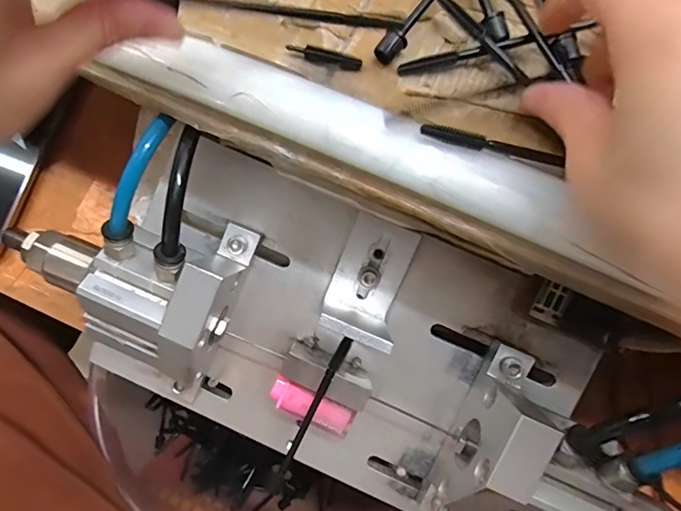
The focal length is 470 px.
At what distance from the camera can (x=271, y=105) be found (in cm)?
19.3

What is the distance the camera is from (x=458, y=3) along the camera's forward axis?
0.222 m

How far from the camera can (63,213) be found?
13.24 inches

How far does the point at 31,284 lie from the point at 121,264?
0.465 feet

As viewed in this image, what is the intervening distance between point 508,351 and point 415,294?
0.192ft

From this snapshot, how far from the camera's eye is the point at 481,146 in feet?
0.626

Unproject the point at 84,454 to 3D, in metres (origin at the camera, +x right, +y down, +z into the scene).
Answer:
(-0.234, 0.182, 0.413)

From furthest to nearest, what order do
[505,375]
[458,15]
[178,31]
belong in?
[505,375], [458,15], [178,31]

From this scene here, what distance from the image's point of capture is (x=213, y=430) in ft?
1.721

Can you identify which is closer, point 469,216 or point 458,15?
point 469,216

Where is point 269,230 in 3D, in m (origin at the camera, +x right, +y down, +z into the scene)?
(-0.044, -0.015, 0.288)

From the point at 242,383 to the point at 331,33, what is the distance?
0.665ft

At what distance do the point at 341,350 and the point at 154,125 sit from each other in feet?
0.483

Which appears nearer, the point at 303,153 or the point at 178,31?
the point at 178,31

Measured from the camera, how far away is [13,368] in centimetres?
39.4

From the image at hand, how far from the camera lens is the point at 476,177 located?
0.623 feet

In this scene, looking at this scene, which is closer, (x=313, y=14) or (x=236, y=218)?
(x=313, y=14)

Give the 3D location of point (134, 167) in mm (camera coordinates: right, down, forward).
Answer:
(-93, -40, 207)

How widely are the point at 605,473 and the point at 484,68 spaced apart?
0.192 m

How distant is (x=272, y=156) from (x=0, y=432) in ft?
1.192

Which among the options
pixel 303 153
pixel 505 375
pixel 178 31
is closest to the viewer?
pixel 178 31

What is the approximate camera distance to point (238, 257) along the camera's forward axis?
0.270 metres

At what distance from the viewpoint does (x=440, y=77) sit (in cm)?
21.4
